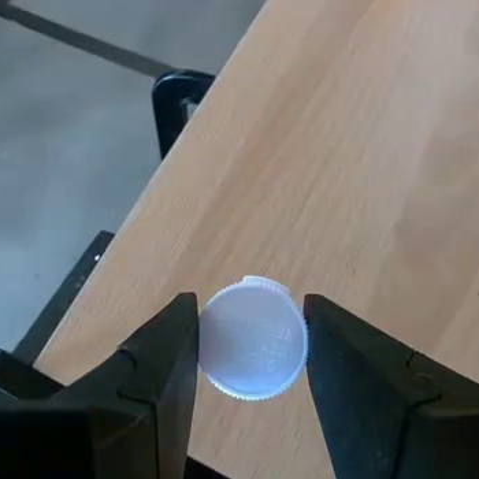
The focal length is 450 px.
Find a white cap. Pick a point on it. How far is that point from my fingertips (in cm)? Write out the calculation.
Where the fingertips would meet: pixel (258, 316), depth ~ 11.0 cm
White cap: pixel (252, 325), depth ~ 9.6 cm
Forward = object depth - fingertip depth = 9.6 - 11.0 = -1.4 cm
Right of the fingertips ~ -0.3 cm
Down from the fingertips ~ -0.1 cm
Distance = sqrt(forward**2 + right**2 + down**2) = sqrt((-1.4)**2 + (-0.3)**2 + (-0.1)**2) = 1.4 cm
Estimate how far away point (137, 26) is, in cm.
165.3
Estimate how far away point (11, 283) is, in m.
1.22
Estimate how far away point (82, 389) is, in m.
0.06
